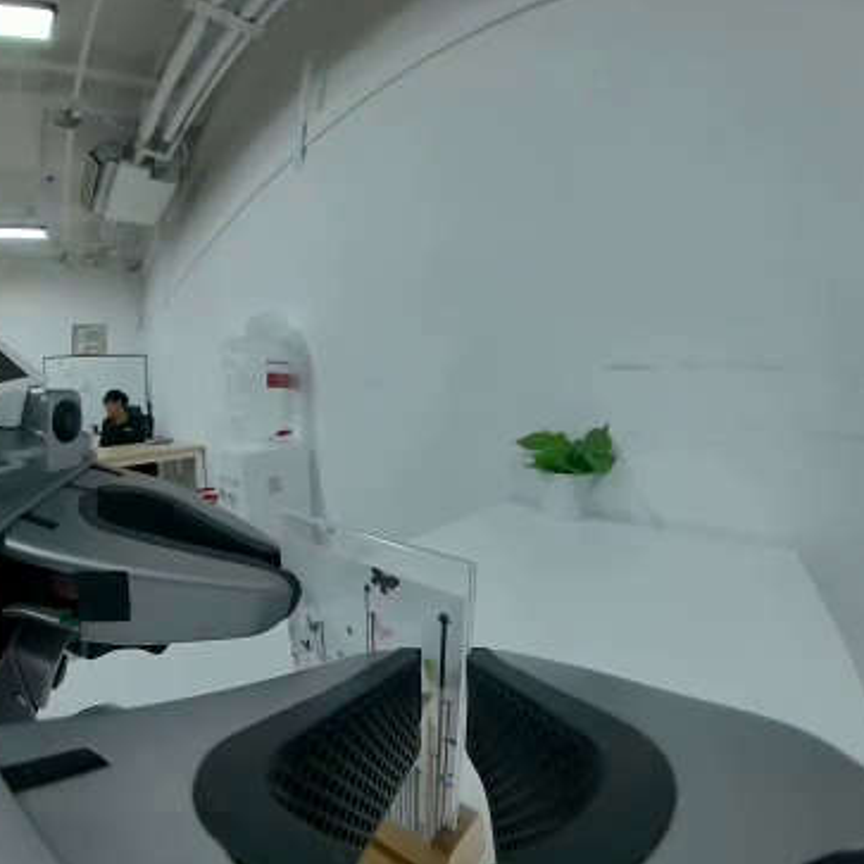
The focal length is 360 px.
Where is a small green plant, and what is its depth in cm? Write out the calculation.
Pixel: (558, 453)
Edge pixels: (533, 457), (613, 448)
Apparent size = √((613 - 533)² + (457 - 448)²) = 81 px
True size ≈ 15.7 cm
Distance from the camera = focal length · true size / apparent size = 360 · 15.7 / 81 = 69.8 cm
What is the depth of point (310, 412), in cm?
128.2
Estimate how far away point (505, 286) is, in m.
0.763
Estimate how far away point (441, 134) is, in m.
0.792
